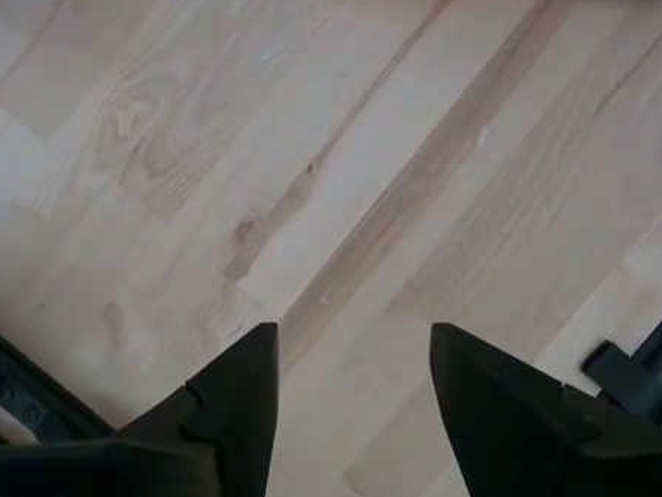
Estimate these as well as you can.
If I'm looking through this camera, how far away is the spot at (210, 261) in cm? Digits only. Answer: 30.5
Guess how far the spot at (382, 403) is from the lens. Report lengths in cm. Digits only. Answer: 30.8
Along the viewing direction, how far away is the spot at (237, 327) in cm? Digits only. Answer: 30.6
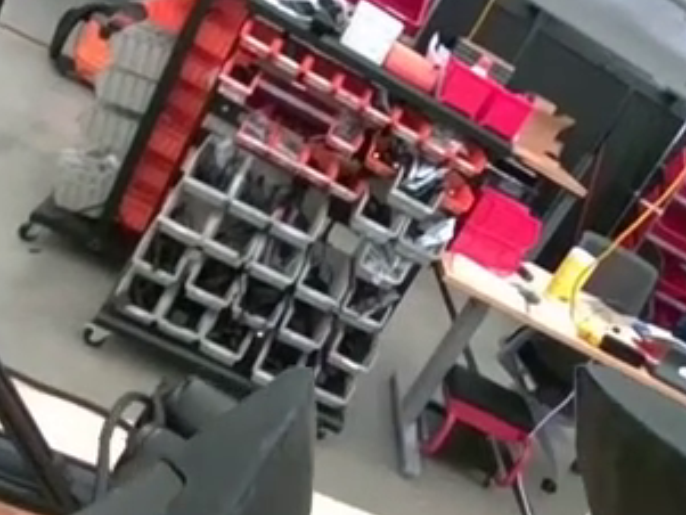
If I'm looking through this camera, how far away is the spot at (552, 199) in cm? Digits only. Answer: 498.2
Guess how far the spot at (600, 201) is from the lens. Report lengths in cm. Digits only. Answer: 522.8
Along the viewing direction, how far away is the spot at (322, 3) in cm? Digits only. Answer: 222.5
